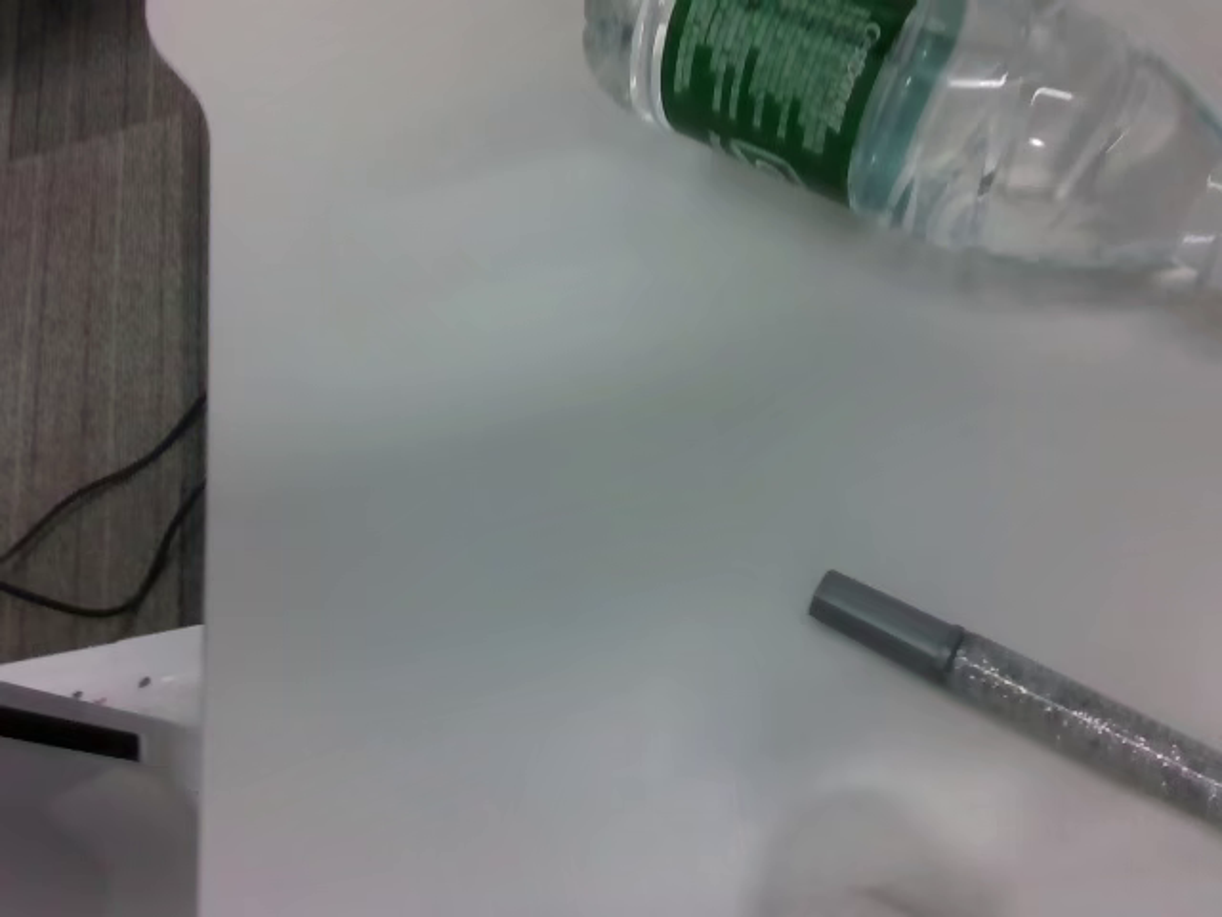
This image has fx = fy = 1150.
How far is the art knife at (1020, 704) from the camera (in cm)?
25.7
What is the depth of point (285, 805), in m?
0.283
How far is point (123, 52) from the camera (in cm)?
159.1
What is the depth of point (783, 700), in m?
0.264
